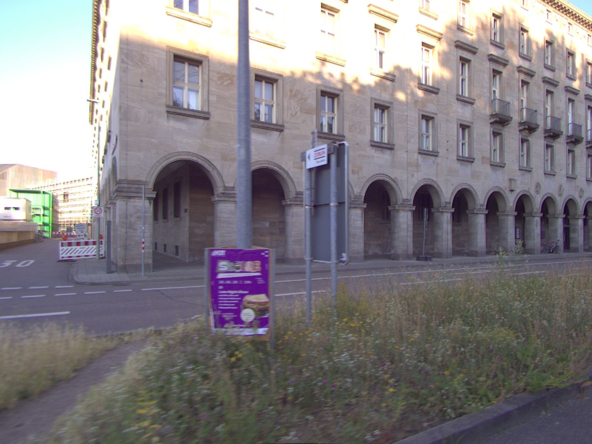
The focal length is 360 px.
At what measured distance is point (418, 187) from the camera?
27081 mm

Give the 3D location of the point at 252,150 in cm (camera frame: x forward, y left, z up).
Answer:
(1665, 197, 312)

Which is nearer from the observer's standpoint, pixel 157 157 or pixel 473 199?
pixel 157 157

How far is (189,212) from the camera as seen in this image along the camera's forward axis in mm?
18589

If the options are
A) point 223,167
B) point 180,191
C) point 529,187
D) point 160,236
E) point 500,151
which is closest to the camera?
point 223,167

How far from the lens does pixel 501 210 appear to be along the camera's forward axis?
27.0 metres

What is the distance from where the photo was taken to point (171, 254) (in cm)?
2068

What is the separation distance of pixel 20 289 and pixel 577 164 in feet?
132

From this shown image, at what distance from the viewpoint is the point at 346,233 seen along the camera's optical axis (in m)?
4.64

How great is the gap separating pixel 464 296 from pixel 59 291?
9557 millimetres

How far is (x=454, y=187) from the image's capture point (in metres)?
23.8

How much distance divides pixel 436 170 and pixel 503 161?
291 inches

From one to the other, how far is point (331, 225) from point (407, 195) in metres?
18.1

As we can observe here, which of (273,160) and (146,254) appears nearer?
(146,254)

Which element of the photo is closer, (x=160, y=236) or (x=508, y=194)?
(x=160, y=236)

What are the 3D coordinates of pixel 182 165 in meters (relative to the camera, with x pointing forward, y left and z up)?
(19.31, 5.95, 2.87)

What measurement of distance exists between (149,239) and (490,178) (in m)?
23.1

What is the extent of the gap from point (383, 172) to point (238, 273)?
18172mm

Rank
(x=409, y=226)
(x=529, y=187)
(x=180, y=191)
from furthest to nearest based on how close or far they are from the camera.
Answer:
(x=529, y=187) > (x=409, y=226) > (x=180, y=191)

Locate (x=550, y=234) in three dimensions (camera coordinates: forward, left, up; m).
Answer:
(30.64, -21.65, -1.00)

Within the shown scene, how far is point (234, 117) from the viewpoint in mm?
3859

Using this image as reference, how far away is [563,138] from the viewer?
3133 cm

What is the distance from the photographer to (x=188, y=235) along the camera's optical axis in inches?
731
